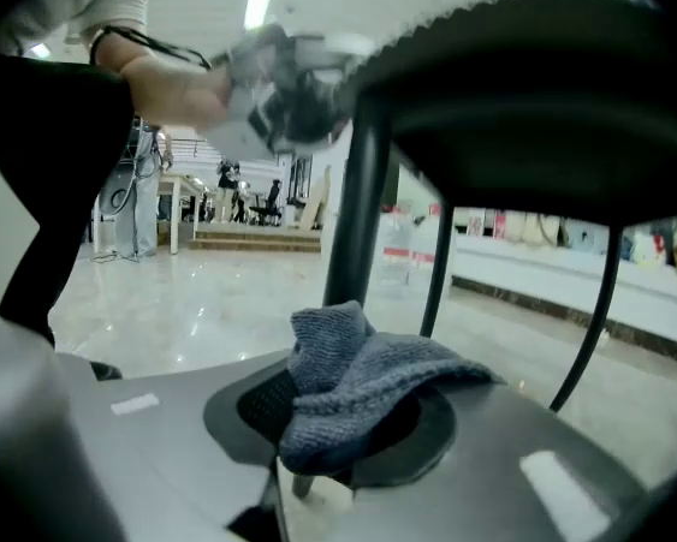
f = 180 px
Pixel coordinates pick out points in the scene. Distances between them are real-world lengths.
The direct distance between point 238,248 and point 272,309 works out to 1704 mm.
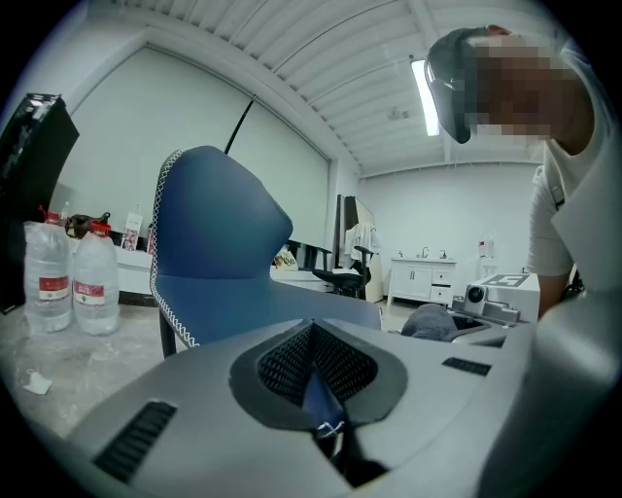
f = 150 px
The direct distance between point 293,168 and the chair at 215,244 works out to 2101 mm.
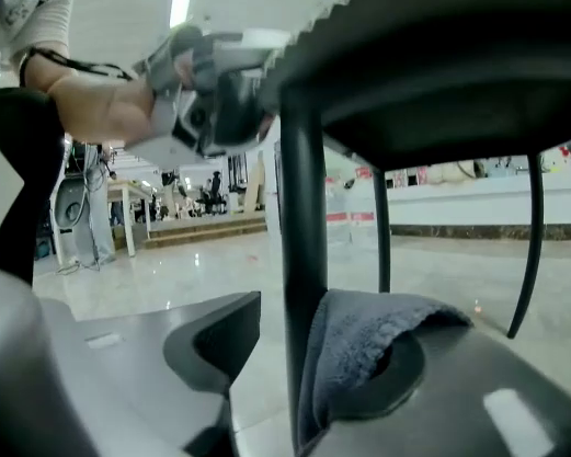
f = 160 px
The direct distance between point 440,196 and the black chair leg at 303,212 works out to 1351 mm.
